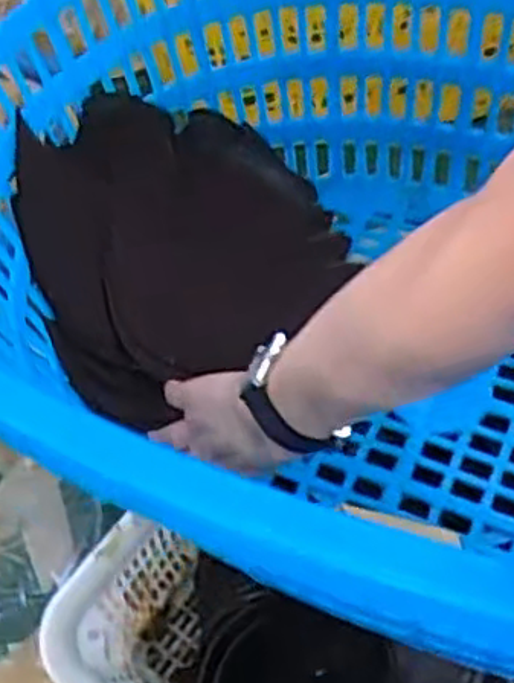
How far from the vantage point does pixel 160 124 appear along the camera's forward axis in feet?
2.322

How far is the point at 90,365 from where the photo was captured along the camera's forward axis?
0.644 metres

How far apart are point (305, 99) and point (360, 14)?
0.257ft

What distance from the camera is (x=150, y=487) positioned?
318mm

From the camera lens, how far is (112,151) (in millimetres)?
674

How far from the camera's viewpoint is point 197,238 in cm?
70.5

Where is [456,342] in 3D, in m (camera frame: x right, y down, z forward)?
(0.072, 0.000, 0.341)

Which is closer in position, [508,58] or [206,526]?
[206,526]

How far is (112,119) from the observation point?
2.200 ft

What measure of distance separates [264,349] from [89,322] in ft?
0.654

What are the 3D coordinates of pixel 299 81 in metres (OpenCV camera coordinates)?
(0.033, -0.201, 0.719)

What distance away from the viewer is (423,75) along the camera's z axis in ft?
2.293

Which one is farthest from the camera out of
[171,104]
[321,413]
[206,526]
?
[171,104]

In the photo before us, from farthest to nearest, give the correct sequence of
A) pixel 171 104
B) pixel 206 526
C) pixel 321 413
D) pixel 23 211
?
pixel 171 104
pixel 23 211
pixel 321 413
pixel 206 526

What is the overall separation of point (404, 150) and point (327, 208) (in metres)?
0.077

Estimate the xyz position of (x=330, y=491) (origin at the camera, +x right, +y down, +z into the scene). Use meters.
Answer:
(0.049, 0.101, 0.624)

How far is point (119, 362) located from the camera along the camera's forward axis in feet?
2.137

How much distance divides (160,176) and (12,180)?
0.129 meters

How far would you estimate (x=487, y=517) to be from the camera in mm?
606

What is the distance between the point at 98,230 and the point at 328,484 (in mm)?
240

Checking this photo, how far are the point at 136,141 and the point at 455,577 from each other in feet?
1.573

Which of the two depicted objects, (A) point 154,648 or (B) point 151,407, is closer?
(B) point 151,407

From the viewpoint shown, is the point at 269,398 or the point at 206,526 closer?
the point at 206,526
